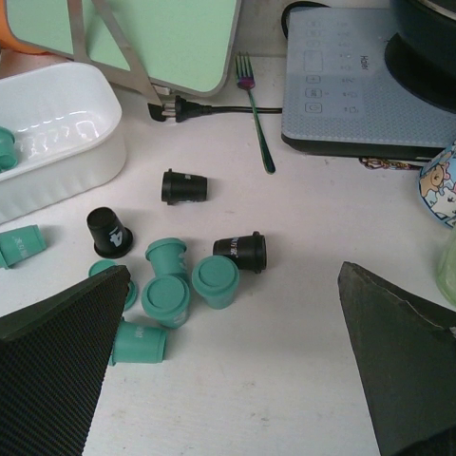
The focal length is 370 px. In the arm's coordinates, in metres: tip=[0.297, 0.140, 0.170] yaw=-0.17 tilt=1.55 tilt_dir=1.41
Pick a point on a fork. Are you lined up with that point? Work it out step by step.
Fork: at (244, 73)
Spot straight below the gripper: (242, 389)
Offset right in the picture ~ 0.009 m
Offset up in the picture ~ 0.399 m
Picture right, in the arm's axes = (cos(yaw), sin(yaw)) = (cos(-0.17), sin(-0.17)) = (0.986, -0.169)
Picture up, in the arm's axes = (-sin(yaw), cos(yaw)) = (0.169, 0.986)
Move = offset right * picture right + offset up * picture up = 0.009 * (0.986, -0.169) + 0.399 * (0.169, 0.986) = (0.076, 0.392) m
Goal = tip + move = (0.297, 0.140) + (0.076, 0.392) = (0.373, 0.532) m
Distance to move = sqrt(0.076**2 + 0.392**2) = 0.399 m
Lined up (within 0.02 m)? 0.399 >= 0.02, so no
